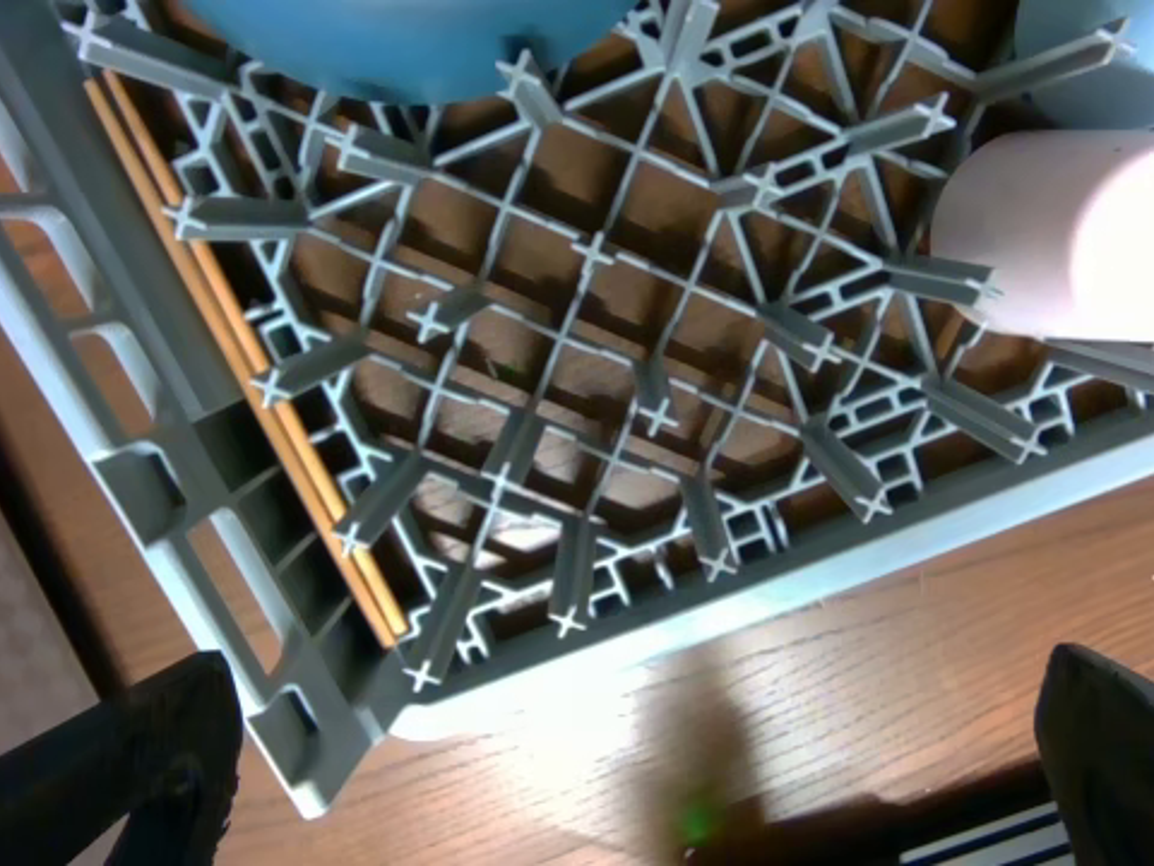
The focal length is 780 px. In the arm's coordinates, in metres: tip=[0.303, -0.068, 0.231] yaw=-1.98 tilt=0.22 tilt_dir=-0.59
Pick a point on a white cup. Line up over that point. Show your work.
White cup: at (1116, 220)
Spot straight below the gripper: (622, 391)
Gap right in the image ≈ 0.135 m
Gap up in the image ≈ 0.066 m
Image right, in the arm's axes = (cos(yaw), sin(yaw)) = (cos(-1.98), sin(-1.98)) = (-0.398, -0.917)
Image up, in the arm's axes = (-sin(yaw), cos(yaw)) = (0.917, -0.398)
Move = gap right × image right + gap up × image up = 0.135 × (-0.398, -0.917) + 0.066 × (0.917, -0.398) = (0.007, -0.150) m
Goal = tip + move = (0.303, -0.068) + (0.007, -0.150) = (0.310, -0.218) m
Distance to move = √(0.007² + (-0.150)²) = 0.150 m
Lined up already (within 0.02 m)? 0.150 ≥ 0.02, so no
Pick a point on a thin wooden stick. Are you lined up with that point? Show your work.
Thin wooden stick: at (203, 275)
Spot straight below the gripper: (622, 391)
Gap right in the image ≈ -0.158 m
Gap up in the image ≈ 0.048 m
Image right, in the arm's axes = (cos(yaw), sin(yaw)) = (cos(-1.98), sin(-1.98)) = (-0.398, -0.917)
Image up, in the arm's axes = (-sin(yaw), cos(yaw)) = (0.917, -0.398)
Move = gap right × image right + gap up × image up = -0.158 × (-0.398, -0.917) + 0.048 × (0.917, -0.398) = (0.107, 0.126) m
Goal = tip + move = (0.303, -0.068) + (0.107, 0.126) = (0.410, 0.058) m
Distance to move = √(0.107² + 0.126²) = 0.165 m
Lined up (within 0.02 m)? 0.165 ≥ 0.02, so no
